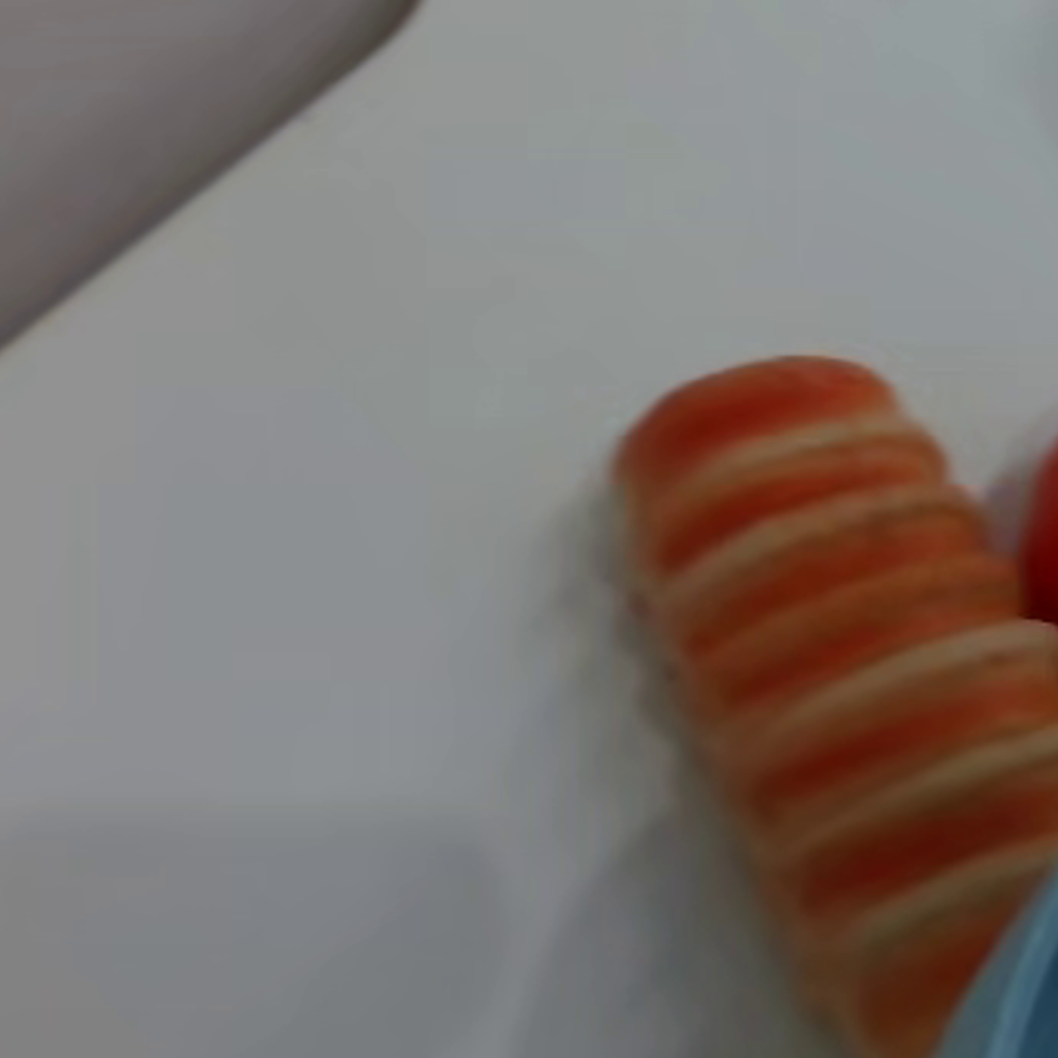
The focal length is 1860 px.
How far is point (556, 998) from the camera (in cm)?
30.9
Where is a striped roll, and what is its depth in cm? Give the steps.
Position in the image: (897, 743)
Endpoints: (722, 792), (1020, 609)
Size in the image = sqrt((1020 - 722)^2 + (792 - 609)^2) = 350 px
Real size ≈ 5.8 cm
Distance from the camera = focal length * real size / size in the image = 1860 * 5.8 / 350 = 30.8 cm
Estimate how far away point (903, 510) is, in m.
0.31
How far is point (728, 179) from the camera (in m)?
0.41
